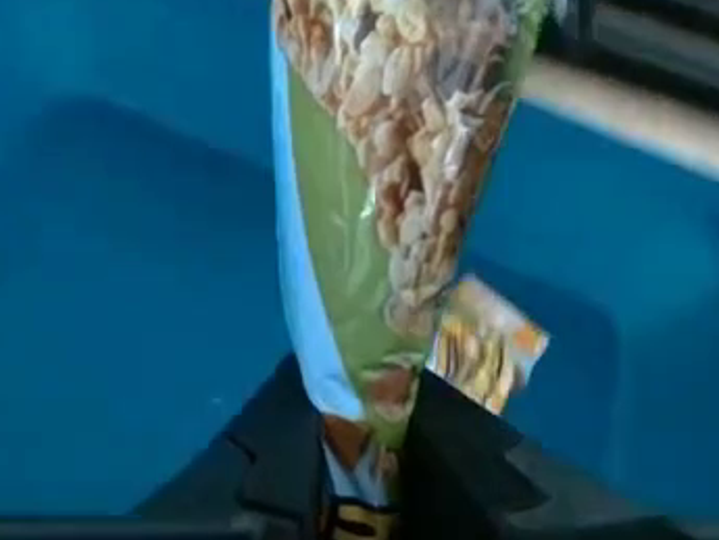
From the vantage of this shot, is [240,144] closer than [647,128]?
Yes

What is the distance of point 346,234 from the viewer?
0.069 meters

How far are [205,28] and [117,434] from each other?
0.120 meters

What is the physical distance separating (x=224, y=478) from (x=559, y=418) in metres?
0.170

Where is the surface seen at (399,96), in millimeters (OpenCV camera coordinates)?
(4, -16, 64)

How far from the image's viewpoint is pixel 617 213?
0.705 feet

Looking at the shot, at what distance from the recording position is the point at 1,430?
0.168 m

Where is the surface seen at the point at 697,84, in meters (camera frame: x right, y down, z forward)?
(0.138, -0.077, 0.294)

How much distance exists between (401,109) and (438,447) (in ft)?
0.117

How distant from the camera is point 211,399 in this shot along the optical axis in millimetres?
189

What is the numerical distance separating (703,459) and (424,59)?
0.173m

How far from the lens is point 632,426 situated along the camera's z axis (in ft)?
0.716

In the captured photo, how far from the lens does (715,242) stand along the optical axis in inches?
8.31

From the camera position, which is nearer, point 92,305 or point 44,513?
point 44,513

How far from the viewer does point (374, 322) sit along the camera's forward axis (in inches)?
2.81

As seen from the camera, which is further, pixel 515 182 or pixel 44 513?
pixel 515 182

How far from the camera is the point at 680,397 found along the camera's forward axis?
212 mm

